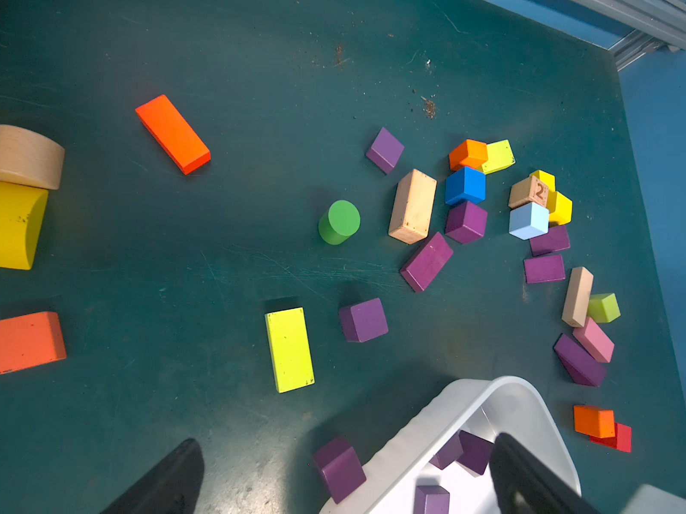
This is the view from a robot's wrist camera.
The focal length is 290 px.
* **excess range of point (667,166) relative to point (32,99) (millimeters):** 290
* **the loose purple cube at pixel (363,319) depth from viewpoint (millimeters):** 238
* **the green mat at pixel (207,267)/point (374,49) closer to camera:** green mat at pixel (207,267)
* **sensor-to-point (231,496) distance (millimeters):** 205
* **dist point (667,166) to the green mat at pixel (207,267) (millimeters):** 730
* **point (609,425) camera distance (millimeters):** 335
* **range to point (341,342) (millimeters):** 258
